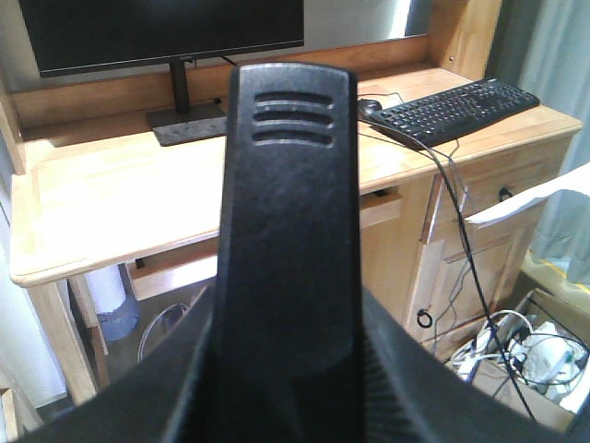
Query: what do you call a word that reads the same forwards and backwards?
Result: a palindrome
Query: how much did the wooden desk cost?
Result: i can't tell its price from a photo.
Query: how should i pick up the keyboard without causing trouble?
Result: lift it gently with support along its length, and keep its cable from snagging.
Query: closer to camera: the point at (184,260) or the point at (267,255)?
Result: The point at (267,255) is nearer the lens.
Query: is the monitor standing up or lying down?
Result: it's standing upright on its stand.
